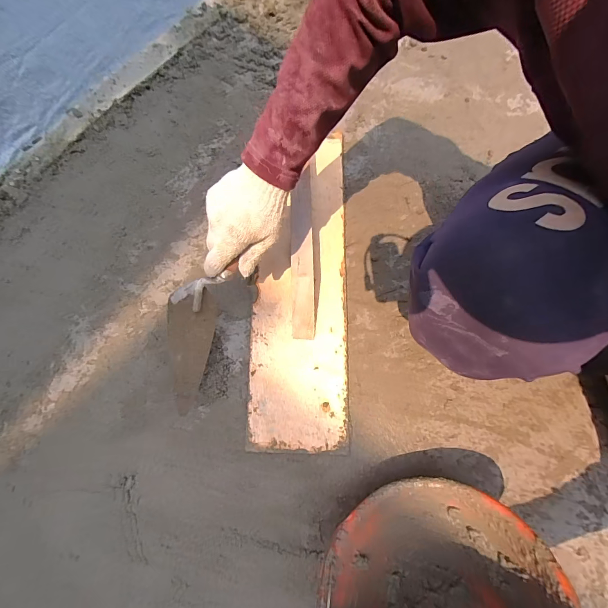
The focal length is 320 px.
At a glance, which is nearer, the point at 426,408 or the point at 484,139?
the point at 426,408

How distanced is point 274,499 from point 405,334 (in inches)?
12.56

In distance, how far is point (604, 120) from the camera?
0.564 feet

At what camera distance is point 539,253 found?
0.558ft

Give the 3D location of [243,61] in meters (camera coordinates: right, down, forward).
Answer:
(-0.126, -0.500, 0.668)

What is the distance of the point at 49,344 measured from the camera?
0.514 m

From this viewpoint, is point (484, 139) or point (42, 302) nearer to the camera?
point (42, 302)

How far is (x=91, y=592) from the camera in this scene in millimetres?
433

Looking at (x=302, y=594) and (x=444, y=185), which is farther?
(x=444, y=185)

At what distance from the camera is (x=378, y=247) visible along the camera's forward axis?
0.571 m

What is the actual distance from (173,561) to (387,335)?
44.6 cm

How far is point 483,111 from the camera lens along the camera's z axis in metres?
0.654

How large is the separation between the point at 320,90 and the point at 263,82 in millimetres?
435

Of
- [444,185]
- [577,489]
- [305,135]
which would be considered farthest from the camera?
[444,185]

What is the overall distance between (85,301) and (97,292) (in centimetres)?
2.4

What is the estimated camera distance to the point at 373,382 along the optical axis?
51.1cm

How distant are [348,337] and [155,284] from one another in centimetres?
33.7

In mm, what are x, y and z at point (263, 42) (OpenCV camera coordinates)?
(-86, -558, 690)

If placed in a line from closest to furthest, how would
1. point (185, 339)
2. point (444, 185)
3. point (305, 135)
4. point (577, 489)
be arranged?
point (305, 135)
point (185, 339)
point (577, 489)
point (444, 185)

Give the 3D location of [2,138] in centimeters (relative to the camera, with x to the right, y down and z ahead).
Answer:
(-54.0, -29.6, 57.9)

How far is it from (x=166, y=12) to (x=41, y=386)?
76.9 cm

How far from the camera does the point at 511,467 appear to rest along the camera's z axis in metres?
0.486

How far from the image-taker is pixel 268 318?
0.526 metres
